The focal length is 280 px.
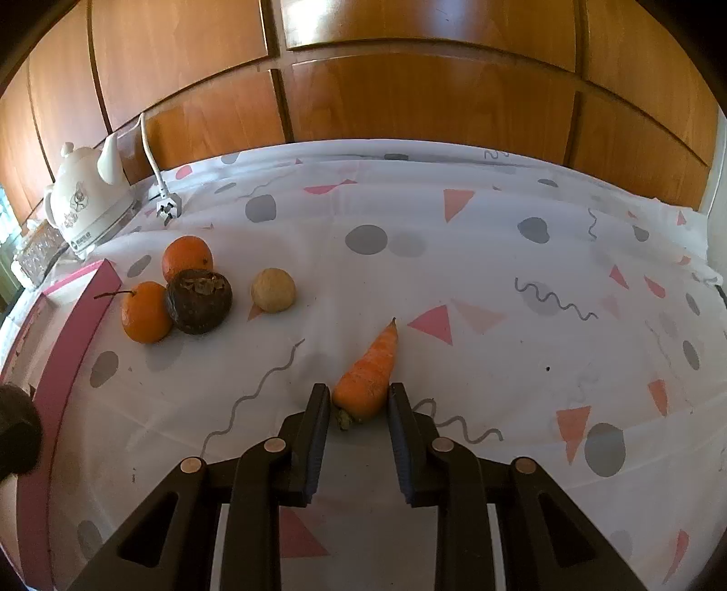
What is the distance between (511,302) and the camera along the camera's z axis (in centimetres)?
15.2

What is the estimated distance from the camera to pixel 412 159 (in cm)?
29.8

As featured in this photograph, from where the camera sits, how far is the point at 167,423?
113 mm

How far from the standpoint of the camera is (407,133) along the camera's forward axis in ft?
0.952

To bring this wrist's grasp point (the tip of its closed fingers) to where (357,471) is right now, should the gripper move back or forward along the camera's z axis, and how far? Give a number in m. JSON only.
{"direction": "back", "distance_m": 0.028}

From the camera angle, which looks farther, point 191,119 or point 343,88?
point 191,119

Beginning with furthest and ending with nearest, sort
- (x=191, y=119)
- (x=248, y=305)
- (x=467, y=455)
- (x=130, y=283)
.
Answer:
(x=191, y=119) → (x=130, y=283) → (x=248, y=305) → (x=467, y=455)

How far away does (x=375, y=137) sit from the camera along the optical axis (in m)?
0.301

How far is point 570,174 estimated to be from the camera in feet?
0.815

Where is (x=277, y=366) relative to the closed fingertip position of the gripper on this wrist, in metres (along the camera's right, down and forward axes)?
(-0.041, -0.012, 0.007)

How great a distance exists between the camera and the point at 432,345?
0.454ft

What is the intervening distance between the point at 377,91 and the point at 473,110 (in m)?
0.118

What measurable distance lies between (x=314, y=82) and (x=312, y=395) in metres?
0.353

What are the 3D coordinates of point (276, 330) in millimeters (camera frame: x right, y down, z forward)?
(-45, 7, 151)

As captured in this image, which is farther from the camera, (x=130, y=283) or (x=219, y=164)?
(x=219, y=164)

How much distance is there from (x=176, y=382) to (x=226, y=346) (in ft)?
0.123

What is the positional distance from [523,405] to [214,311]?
17.0cm

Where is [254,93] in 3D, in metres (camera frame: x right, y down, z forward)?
(-0.137, -0.296, 0.264)

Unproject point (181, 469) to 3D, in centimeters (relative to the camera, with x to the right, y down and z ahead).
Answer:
(-5.1, 4.4, 6.0)

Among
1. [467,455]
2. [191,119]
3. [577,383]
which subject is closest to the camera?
[467,455]

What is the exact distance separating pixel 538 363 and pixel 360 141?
306 mm

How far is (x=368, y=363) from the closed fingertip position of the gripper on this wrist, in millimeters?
19

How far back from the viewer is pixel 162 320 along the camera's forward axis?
142mm

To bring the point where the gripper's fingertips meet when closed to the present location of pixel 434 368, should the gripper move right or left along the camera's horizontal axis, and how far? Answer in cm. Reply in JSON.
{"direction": "right", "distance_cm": 3.6}

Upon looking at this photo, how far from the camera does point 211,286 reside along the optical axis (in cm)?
14.9

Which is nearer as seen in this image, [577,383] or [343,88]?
[577,383]

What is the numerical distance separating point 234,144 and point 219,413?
1.240 feet
